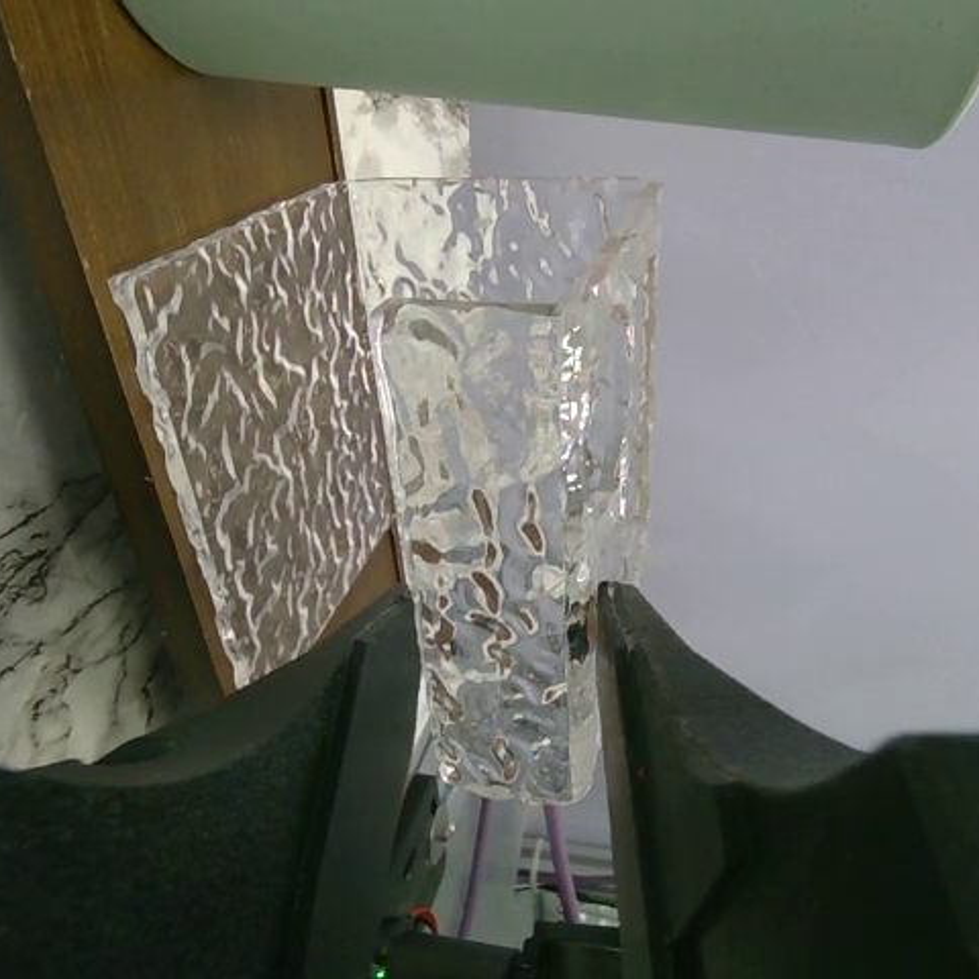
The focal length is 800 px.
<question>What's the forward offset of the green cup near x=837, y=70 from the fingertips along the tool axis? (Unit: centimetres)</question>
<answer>3.2 cm</answer>
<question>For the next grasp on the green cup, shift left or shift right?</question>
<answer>right</answer>
